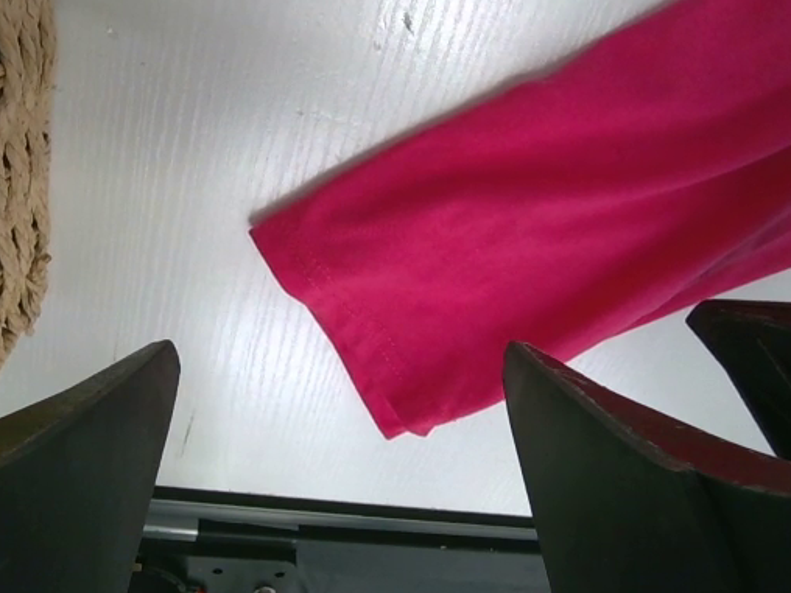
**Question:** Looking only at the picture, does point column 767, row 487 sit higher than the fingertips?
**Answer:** No.

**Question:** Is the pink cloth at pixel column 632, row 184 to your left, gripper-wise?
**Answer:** No.

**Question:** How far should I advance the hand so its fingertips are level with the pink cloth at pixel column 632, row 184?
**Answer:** 100 mm.

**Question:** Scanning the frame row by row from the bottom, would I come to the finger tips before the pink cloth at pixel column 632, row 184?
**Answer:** Yes.

